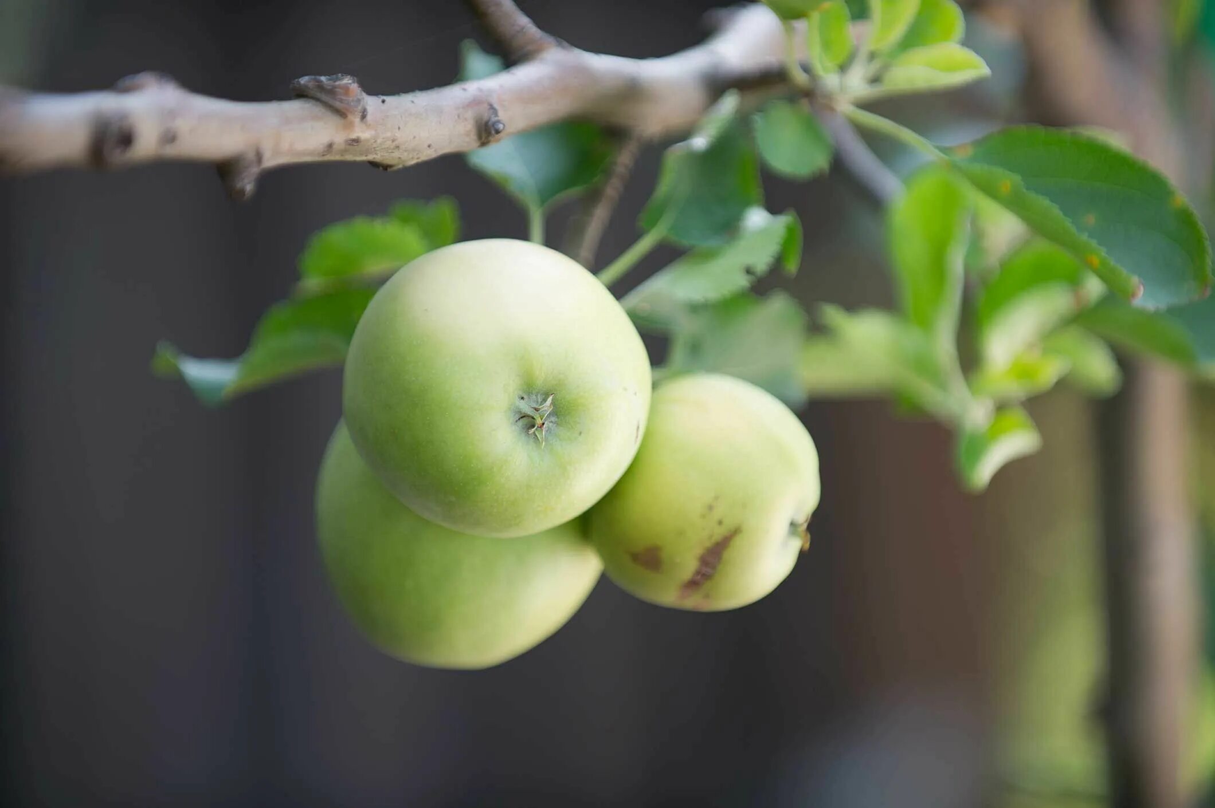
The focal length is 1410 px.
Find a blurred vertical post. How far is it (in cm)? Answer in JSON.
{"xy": [1147, 585], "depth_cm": 53.0}
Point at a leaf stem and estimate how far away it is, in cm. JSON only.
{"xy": [893, 131], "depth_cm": 37.2}
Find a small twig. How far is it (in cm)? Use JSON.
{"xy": [602, 204], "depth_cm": 38.2}
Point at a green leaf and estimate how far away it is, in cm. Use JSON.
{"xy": [274, 347], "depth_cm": 37.4}
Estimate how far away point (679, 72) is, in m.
0.365
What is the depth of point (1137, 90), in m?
0.541
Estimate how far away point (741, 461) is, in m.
0.321
